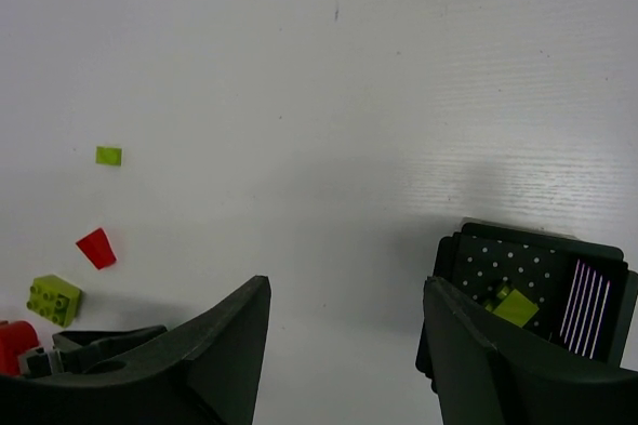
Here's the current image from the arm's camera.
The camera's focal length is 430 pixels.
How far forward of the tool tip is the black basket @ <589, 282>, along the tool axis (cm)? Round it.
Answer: 4 centimetres
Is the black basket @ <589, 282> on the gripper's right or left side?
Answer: right
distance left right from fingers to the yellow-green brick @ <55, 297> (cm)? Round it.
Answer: 27 centimetres to the left
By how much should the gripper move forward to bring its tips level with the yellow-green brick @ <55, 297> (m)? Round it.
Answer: 0.12 metres
